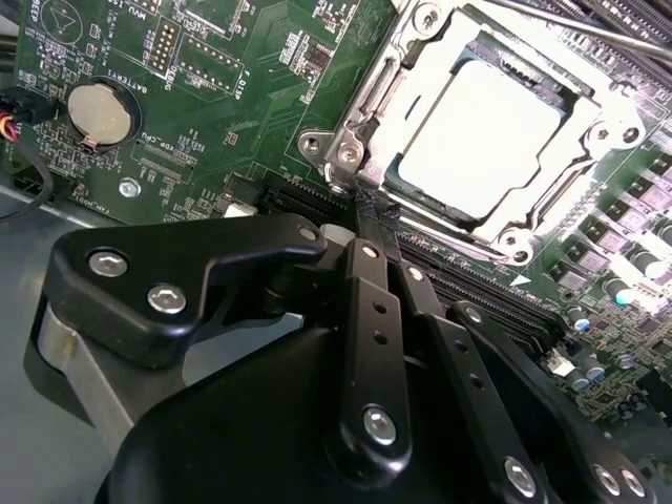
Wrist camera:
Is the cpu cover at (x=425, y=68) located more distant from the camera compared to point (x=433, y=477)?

Yes

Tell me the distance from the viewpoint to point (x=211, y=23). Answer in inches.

5.0

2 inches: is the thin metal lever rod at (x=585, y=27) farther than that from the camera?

Yes

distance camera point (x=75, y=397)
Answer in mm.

75

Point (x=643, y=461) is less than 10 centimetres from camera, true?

No

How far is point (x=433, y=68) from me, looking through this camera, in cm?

12.5

